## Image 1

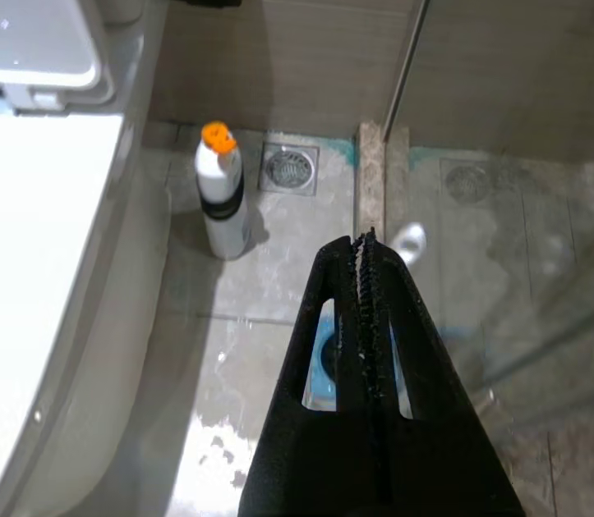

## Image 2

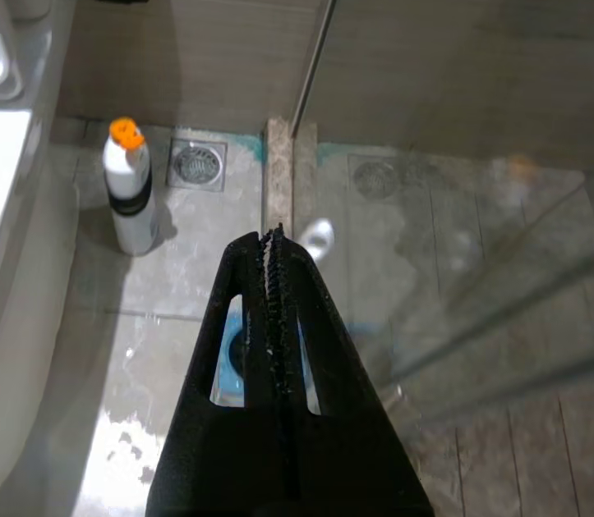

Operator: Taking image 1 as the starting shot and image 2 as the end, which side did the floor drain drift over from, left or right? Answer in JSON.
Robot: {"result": "right"}
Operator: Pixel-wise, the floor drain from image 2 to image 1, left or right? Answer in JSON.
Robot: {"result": "right"}
